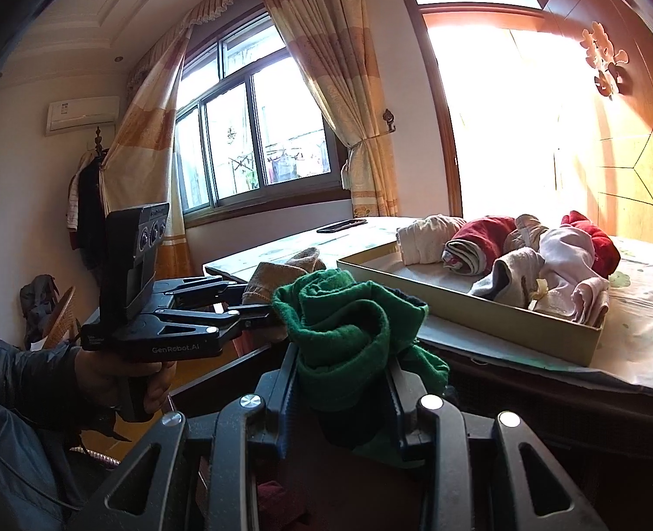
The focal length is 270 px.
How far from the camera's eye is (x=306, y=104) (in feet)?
5.017

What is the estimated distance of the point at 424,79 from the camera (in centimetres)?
109.2

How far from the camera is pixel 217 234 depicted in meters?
1.968

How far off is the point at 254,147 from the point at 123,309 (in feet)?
6.138

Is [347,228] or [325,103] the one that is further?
[325,103]

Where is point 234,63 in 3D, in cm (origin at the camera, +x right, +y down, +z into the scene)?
(-76.6, -165.7, 163.4)

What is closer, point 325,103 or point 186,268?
point 325,103

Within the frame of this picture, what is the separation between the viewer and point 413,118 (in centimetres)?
118.7

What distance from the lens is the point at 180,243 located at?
6.448 feet

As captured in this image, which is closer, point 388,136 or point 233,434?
point 233,434

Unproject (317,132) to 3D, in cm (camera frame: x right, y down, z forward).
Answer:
(-6.3, -84.2, 155.5)

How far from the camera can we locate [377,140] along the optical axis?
1224 mm

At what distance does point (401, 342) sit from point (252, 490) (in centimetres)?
7.5

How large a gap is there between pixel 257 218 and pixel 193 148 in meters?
1.053

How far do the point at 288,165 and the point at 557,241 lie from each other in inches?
68.23

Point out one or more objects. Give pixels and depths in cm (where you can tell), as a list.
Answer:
- open dark drawer (291,504)
- rolled green garment (348,326): 9.2 cm

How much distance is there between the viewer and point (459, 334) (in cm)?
19.1

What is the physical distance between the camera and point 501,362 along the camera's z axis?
147 mm
